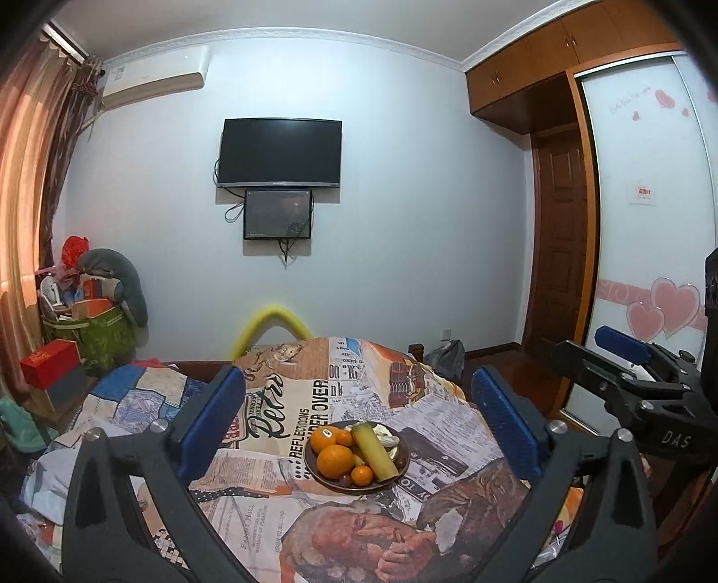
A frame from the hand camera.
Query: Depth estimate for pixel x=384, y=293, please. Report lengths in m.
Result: Around 1.83 m.
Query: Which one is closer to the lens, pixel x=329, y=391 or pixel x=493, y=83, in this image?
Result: Pixel x=329, y=391.
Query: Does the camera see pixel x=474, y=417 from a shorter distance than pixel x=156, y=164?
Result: Yep.
